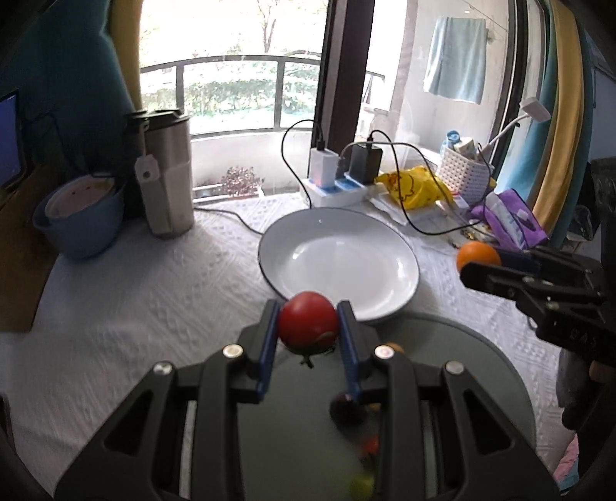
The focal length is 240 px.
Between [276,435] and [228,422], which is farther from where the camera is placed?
[276,435]

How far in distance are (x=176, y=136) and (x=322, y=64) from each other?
0.344 m

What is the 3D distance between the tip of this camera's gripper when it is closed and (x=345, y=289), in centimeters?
12.1

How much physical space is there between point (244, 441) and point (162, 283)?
0.600 ft

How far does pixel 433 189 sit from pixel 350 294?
9.75 inches

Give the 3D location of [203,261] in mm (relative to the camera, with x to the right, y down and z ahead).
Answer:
(-121, 15, 259)

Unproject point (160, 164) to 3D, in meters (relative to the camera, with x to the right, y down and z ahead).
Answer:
(-0.161, -0.094, 0.213)

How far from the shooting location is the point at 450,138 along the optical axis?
0.381 meters

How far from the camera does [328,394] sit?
0.160 meters

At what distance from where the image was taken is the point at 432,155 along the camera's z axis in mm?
1823

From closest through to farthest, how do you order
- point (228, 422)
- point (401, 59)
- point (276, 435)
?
point (228, 422)
point (276, 435)
point (401, 59)

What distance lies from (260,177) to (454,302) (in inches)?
67.78

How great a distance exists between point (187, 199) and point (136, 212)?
0.372 feet

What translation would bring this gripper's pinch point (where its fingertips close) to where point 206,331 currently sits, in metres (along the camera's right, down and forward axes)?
(-0.091, 0.040, 0.062)

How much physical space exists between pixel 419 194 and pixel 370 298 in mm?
203

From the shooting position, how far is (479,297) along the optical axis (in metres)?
0.248

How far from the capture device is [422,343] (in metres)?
0.198

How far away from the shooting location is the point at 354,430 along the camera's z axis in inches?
5.33

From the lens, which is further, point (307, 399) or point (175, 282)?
point (175, 282)

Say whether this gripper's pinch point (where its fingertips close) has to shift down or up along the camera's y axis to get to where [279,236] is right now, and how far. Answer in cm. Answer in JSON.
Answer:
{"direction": "up", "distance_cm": 4.9}

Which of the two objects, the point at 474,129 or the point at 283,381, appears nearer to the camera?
the point at 283,381

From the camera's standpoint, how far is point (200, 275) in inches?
9.55

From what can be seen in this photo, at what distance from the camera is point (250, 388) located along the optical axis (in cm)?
6.6

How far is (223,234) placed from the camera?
0.988 ft

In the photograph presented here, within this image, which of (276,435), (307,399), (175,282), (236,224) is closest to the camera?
(276,435)

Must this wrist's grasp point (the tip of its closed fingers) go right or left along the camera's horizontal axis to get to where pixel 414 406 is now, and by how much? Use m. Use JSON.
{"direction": "right", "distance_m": 0.031}

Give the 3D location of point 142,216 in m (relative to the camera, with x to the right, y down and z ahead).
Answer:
(-0.263, -0.053, 0.310)
